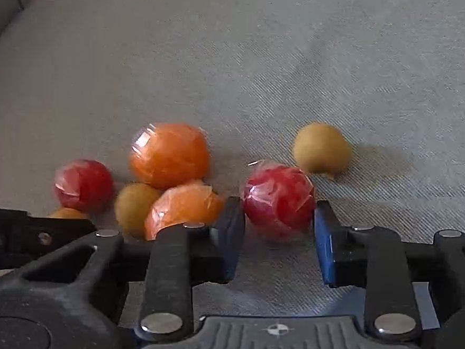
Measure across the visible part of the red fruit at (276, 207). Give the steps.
Actual size ≈ 2.7 cm
Edges: (271, 238), (285, 166)
Apparent size = sqrt((285 - 271)^2 + (238 - 166)^2) = 73 px
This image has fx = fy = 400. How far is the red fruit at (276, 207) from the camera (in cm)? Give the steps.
Distance = focal length * actual size / apparent size = 400 * 2.7 / 73 = 14.8 cm
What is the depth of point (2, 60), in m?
0.314
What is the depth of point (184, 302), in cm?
6.4
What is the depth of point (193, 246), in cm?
9.5
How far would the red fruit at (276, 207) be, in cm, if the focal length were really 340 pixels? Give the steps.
Distance = focal length * actual size / apparent size = 340 * 2.7 / 73 = 12.6 cm
